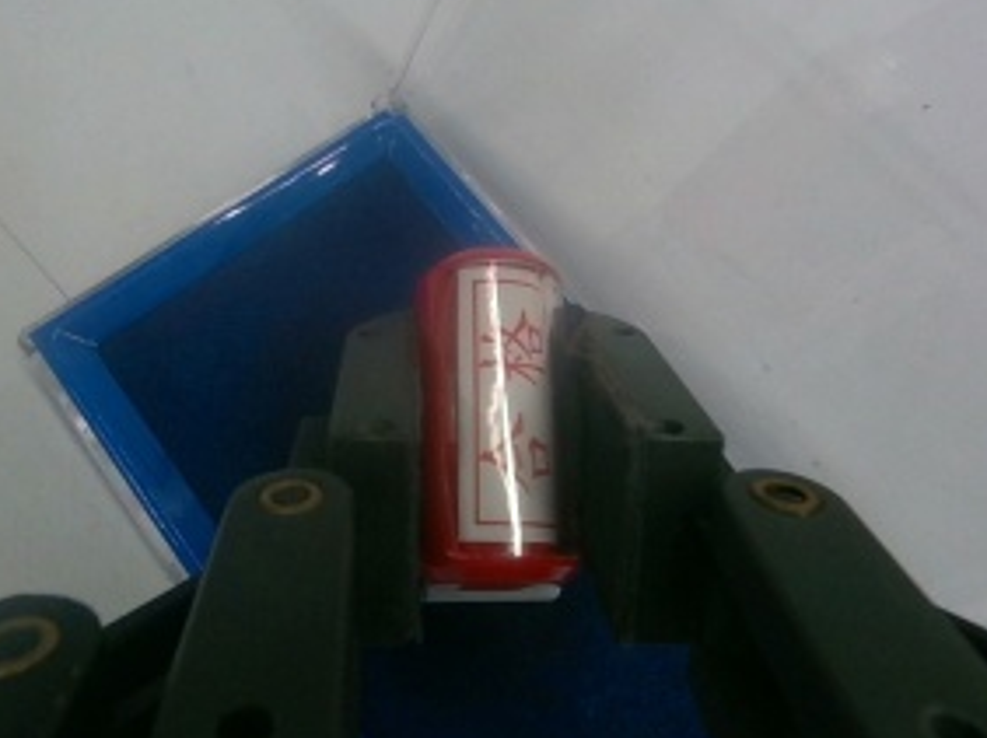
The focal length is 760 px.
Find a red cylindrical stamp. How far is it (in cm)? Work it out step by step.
Pixel: (491, 292)
Edges: (491, 249), (501, 592)
Span in pixels = sqrt((501 - 491)^2 + (592 - 249)^2) = 343 px
Actual span: about 4.2 cm
Depth = focal length * actual span / span in pixels = 760 * 4.2 / 343 = 9.3 cm
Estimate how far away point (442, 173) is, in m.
0.149
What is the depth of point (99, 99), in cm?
17.0
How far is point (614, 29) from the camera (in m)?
0.186
